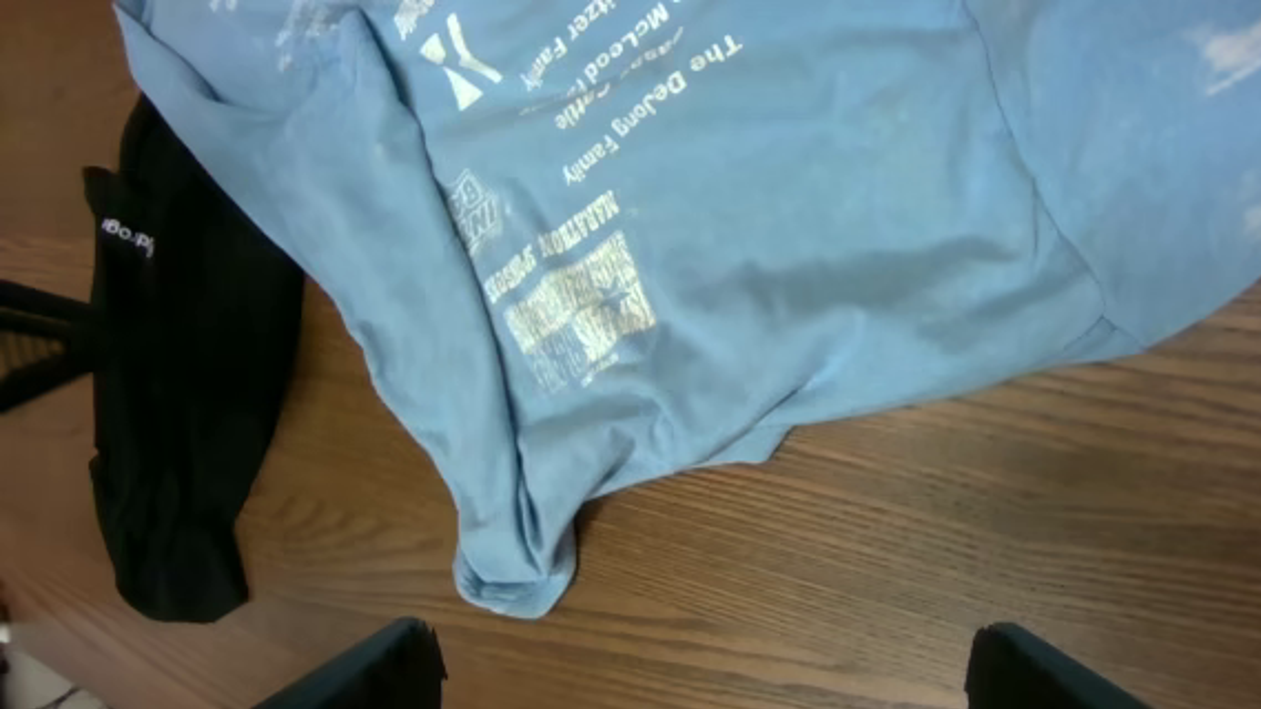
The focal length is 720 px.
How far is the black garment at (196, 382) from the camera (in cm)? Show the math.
Actual span ≈ 34.6 cm
Edge pixels: (192, 157), (202, 622)
Span in pixels = sqrt((202 - 192)^2 + (622 - 157)^2) = 465 px
Distance from the camera = focal length * actual span / span in pixels = 720 * 34.6 / 465 = 53.6 cm
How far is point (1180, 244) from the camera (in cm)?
24.1
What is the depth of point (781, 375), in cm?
30.9
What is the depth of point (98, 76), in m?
0.550
